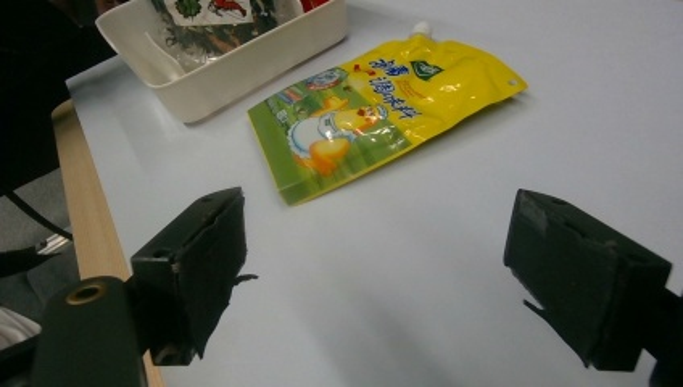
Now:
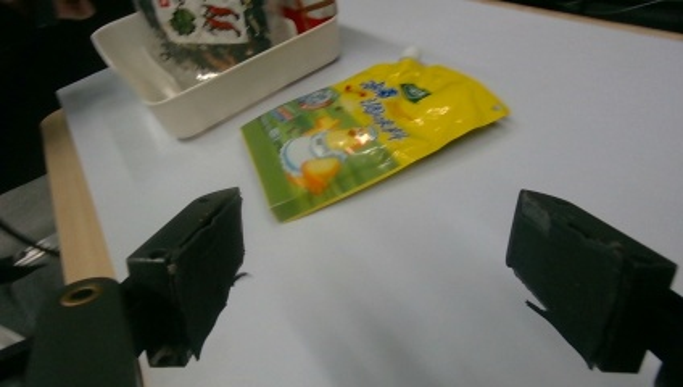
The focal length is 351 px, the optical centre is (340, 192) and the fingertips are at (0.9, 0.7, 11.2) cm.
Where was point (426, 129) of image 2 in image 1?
[438, 106]
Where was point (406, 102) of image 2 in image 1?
[417, 79]
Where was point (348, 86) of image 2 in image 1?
[357, 65]
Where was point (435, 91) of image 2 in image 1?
[448, 67]
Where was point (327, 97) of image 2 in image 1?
[335, 77]
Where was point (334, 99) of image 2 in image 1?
[342, 78]
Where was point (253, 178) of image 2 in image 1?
[261, 161]
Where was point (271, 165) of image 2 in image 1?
[279, 147]
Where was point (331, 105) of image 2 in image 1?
[339, 85]
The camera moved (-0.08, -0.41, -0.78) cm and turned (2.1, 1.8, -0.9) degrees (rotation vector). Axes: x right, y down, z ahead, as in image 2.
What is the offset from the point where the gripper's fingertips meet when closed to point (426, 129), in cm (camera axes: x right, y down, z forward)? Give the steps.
Same point in image 1: (438, 106)
Lens distortion: small
With the camera's turn undone = (438, 106) rotated by (-2.1, -1.8, 0.9) degrees = (427, 122)
Parallax in y = 122 - 129 = -7 px, too small to triangulate
Estimated depth: about 27.6 cm
Right of the camera = (x - centre x) * depth / focal length = (426 - 340) * 27.6 / 351 = 6.8 cm
Down from the camera = (y - centre y) * depth / focal length = (129 - 192) * 27.6 / 351 = -5.0 cm
From the fingertips = (right, down, depth) - fingertips = (6.8, -5.0, 27.6) - (0.9, 0.7, 11.2) = (5.9, -5.7, 16.4) cm
If I closed now, would that point be between the fingertips? no
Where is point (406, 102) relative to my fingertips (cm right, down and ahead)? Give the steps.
Same point in image 1: (417, 79)
Lens distortion: small
With the camera's turn undone = (417, 79) rotated by (-2.1, -1.8, 0.9) degrees = (406, 95)
Parallax in y = 95 - 102 = -7 px, too small to triangulate
Estimated depth: about 30.4 cm
Right of the camera = (x - centre x) * depth / focal length = (406 - 340) * 30.4 / 351 = 5.7 cm
Down from the camera = (y - centre y) * depth / focal length = (102 - 192) * 30.4 / 351 = -7.8 cm
From the fingertips = (right, down, depth) - fingertips = (5.7, -7.8, 30.4) - (0.9, 0.7, 11.2) = (4.8, -8.5, 19.2) cm
If I closed now, would that point be between the fingertips? no
